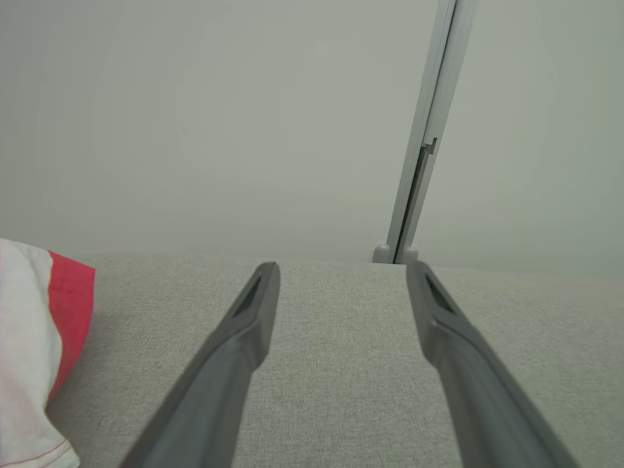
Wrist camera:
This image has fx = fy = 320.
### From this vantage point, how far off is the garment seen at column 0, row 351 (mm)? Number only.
181

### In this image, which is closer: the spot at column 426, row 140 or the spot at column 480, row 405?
spot at column 480, row 405

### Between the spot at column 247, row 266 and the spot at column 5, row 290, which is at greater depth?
spot at column 247, row 266

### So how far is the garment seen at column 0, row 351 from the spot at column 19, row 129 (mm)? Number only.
667

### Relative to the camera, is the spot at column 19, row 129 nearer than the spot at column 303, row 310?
nope

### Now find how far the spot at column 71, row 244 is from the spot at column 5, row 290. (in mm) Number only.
665

